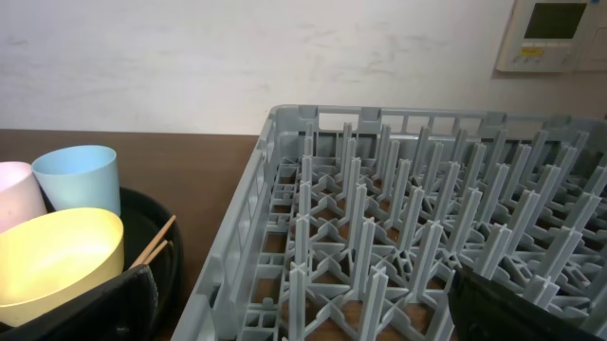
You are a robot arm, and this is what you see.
Which way, and how far, should the hand shift sideways to be centered on the pink cup at [22, 204]? -> Left 0.276 metres.
Approach-axis distance from fingertips to the pink cup at [22, 204], please. -> Around 0.186 metres.
